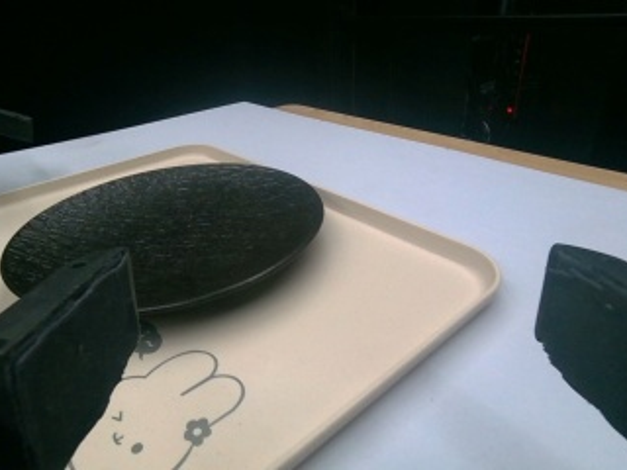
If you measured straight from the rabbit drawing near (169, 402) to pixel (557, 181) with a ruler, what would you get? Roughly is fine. Roughly 361 millimeters.
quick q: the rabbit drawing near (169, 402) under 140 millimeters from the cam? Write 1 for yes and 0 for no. 0
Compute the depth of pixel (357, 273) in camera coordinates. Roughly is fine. Roughly 264 millimeters.
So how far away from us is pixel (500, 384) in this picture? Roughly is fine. Roughly 189 millimeters.
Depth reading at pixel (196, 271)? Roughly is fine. Roughly 254 millimeters.
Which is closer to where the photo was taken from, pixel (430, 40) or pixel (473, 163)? Pixel (473, 163).
